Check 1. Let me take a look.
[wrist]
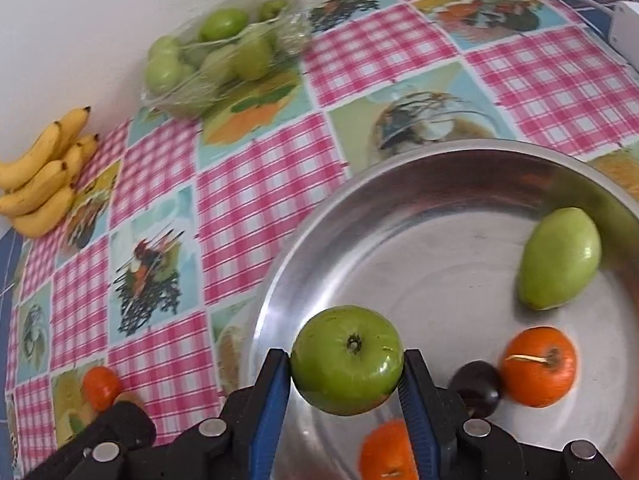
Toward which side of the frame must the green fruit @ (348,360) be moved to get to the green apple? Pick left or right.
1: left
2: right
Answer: 1
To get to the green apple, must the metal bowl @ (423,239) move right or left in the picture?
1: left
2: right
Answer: 1
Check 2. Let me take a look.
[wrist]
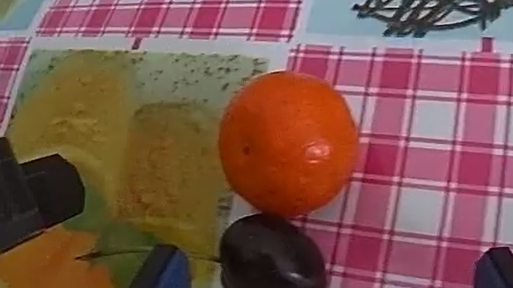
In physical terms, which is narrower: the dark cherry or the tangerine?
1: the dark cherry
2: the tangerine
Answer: 1
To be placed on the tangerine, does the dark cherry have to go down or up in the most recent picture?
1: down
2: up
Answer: 2
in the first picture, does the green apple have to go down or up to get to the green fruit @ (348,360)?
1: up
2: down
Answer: 2
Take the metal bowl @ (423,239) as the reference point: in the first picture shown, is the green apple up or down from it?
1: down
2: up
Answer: 2
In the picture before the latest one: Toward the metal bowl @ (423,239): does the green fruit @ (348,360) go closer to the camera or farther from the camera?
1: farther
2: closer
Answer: 1
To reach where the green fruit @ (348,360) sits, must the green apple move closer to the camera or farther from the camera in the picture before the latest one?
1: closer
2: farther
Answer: 1
